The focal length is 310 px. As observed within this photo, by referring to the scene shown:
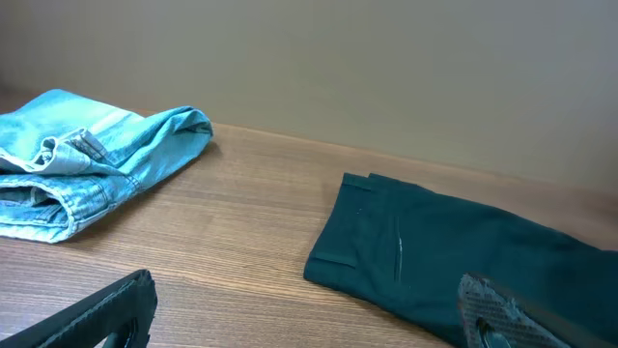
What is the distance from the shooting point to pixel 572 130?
612 mm

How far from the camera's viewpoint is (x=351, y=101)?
0.588 meters

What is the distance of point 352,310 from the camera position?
29.7 centimetres

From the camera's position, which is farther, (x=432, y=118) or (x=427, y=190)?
(x=432, y=118)

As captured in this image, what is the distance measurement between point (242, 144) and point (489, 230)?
414mm

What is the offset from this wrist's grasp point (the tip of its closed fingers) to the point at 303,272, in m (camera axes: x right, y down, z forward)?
(-0.005, 0.068, 0.232)

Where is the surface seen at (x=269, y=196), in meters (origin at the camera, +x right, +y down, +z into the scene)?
(-0.055, 0.030, 0.432)

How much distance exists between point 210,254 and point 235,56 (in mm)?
369

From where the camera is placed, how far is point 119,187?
1.083ft

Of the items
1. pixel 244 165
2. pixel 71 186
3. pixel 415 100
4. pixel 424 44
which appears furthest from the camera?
pixel 415 100

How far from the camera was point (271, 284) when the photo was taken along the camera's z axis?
305 millimetres

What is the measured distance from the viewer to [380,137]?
625 mm

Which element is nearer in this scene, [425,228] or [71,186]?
[71,186]

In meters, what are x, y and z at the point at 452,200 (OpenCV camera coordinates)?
(0.224, 0.041, 0.491)

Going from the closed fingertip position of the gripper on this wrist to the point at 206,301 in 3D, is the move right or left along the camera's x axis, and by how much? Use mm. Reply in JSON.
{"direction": "left", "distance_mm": 90}

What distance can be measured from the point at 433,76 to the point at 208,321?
1.717 feet

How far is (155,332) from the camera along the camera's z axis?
24.3cm

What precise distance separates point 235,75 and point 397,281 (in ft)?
1.438

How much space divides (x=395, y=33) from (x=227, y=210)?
1.304 feet

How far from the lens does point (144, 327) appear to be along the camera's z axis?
89 mm

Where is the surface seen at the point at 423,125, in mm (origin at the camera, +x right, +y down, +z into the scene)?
(222, -97, 610)

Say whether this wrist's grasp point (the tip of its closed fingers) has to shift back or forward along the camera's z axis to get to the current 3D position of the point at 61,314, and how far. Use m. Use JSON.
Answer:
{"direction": "back", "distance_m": 0.030}

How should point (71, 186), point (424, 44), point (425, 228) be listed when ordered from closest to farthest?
1. point (71, 186)
2. point (425, 228)
3. point (424, 44)

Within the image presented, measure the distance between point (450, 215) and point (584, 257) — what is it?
0.647 ft

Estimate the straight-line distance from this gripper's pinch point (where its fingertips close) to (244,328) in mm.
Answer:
198

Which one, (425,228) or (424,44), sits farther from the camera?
(424,44)

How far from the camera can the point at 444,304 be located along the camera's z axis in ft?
1.041
